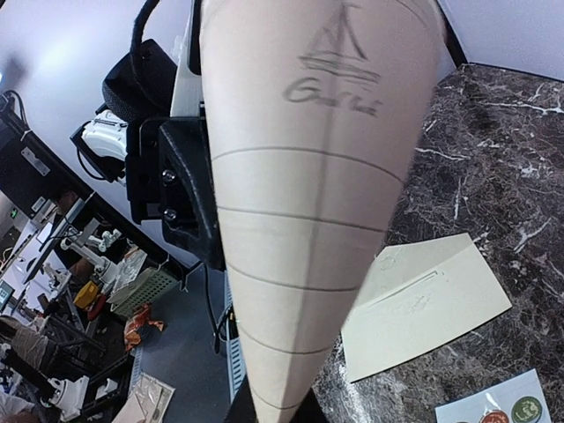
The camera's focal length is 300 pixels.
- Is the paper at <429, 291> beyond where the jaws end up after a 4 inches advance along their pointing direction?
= yes
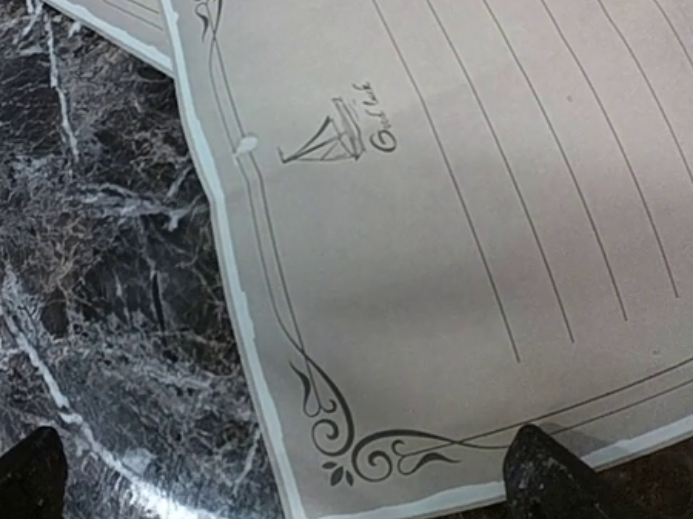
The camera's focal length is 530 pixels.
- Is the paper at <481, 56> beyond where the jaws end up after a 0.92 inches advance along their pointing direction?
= yes
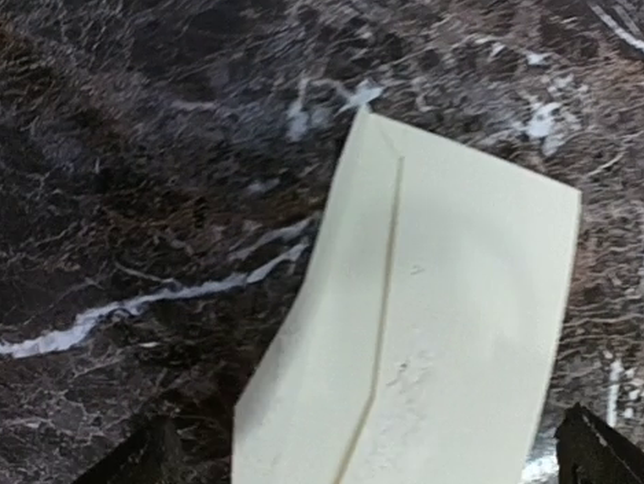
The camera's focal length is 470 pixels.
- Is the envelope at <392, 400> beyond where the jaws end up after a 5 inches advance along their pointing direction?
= no
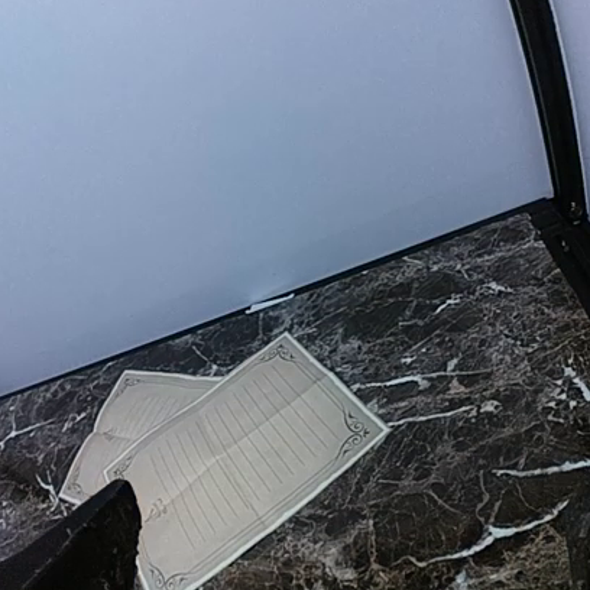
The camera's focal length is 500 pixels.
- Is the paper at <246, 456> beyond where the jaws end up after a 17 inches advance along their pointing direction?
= no
